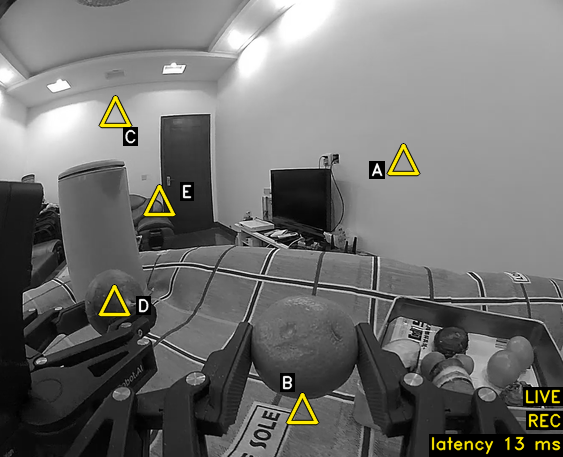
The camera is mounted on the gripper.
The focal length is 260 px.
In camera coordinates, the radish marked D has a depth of 14.7 cm.
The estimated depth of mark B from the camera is 17.5 cm.
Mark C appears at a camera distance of 342.8 cm.
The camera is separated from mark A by 134.7 cm.
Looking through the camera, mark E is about 411.5 cm away.
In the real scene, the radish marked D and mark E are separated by 446.5 cm, point to point.
